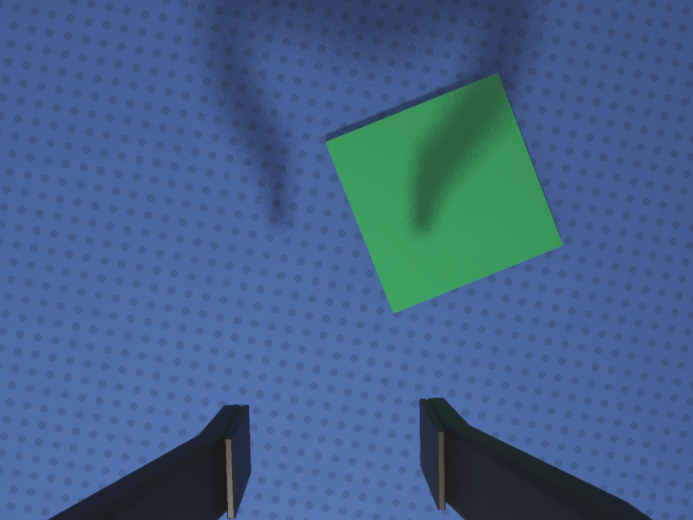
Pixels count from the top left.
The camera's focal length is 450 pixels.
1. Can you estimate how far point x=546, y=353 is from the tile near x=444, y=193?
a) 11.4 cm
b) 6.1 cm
a
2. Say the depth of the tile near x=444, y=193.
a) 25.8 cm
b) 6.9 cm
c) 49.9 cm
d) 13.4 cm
a
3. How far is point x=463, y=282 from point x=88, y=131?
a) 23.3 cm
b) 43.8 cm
a
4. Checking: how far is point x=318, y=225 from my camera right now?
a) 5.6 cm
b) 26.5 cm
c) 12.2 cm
b
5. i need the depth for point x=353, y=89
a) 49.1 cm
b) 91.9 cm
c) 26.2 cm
c
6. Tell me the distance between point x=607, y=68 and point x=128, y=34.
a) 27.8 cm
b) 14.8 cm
a
